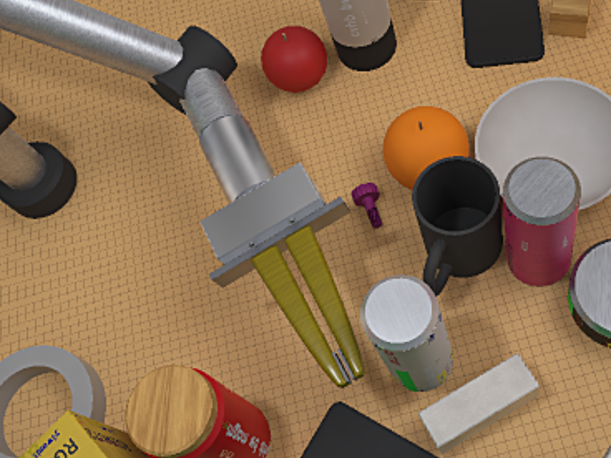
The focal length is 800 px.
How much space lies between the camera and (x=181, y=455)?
0.536 meters

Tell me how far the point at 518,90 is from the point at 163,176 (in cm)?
34.4

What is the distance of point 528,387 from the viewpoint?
0.583m

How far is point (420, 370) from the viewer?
57.3 centimetres

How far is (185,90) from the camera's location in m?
0.665

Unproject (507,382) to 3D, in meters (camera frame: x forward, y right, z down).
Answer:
(0.588, 0.151, 0.115)

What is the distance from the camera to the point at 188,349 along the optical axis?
70.2 centimetres

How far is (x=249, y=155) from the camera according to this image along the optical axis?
62.3cm

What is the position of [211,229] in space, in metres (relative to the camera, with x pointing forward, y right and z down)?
(0.604, -0.069, 0.001)

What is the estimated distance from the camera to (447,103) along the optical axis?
73.8 centimetres

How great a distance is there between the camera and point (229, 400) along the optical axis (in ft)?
1.861

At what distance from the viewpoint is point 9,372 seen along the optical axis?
2.325ft

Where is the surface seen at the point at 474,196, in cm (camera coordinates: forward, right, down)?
(66.2, 14.2, -2.7)
